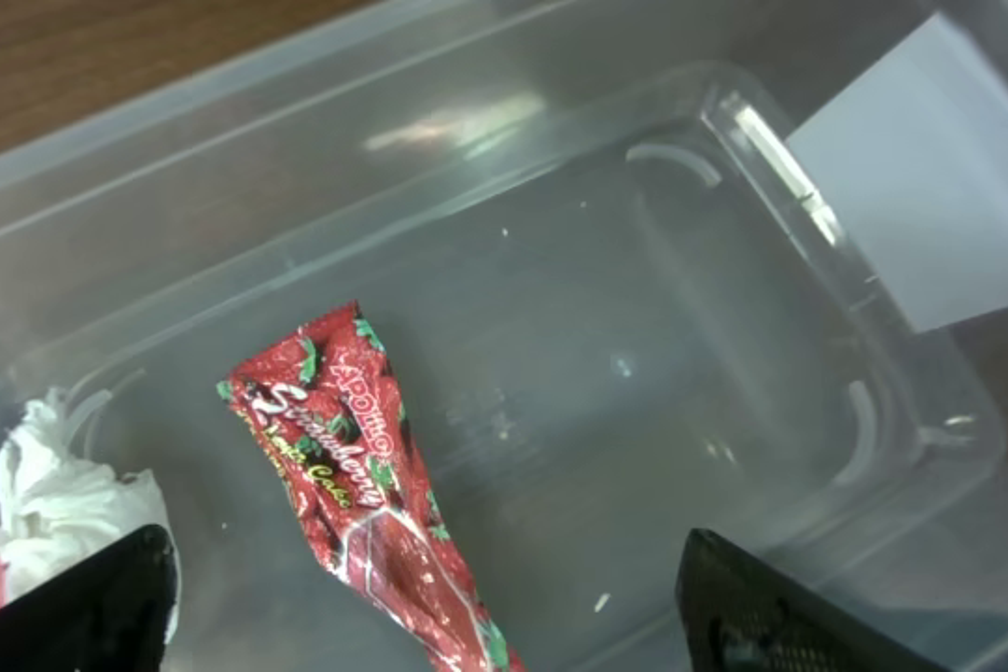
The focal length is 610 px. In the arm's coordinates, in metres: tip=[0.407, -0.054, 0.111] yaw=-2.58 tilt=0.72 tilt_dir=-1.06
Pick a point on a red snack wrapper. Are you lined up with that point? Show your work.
Red snack wrapper: pixel (366, 495)
Going straight down, the gripper lands at: (409, 534)
Offset right in the picture ≈ -0.014 m
Offset up in the picture ≈ 0.011 m
Picture right, in the arm's axes = (cos(yaw), sin(yaw)) = (cos(-2.58), sin(-2.58)) = (-0.846, -0.533)
Picture up, in the arm's axes = (-sin(yaw), cos(yaw)) = (0.533, -0.846)
Move = offset right * picture right + offset up * picture up = -0.014 * (-0.846, -0.533) + 0.011 * (0.533, -0.846) = (0.018, -0.002) m
New position = tip + move = (0.407, -0.054) + (0.018, -0.002) = (0.425, -0.056) m
Distance to move = sqrt(0.018^2 + (-0.002)^2) = 0.018 m
Lined up (within 0.02 m)? 0.018 < 0.02, so yes
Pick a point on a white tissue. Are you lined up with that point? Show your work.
White tissue: pixel (58, 504)
Going straight down, the gripper lands at: (409, 534)
Offset right in the picture ≈ -0.104 m
Offset up in the picture ≈ 0.007 m
Picture right, in the arm's axes = (cos(yaw), sin(yaw)) = (cos(-2.58), sin(-2.58)) = (-0.846, -0.533)
Picture up, in the arm's axes = (-sin(yaw), cos(yaw)) = (0.533, -0.846)
Move = offset right * picture right + offset up * picture up = -0.104 * (-0.846, -0.533) + 0.007 * (0.533, -0.846) = (0.092, 0.050) m
New position = tip + move = (0.407, -0.054) + (0.092, 0.050) = (0.499, -0.004) m
Distance to move = sqrt(0.092^2 + 0.050^2) = 0.105 m
Lined up (within 0.02 m)? 0.105 >= 0.02, so no
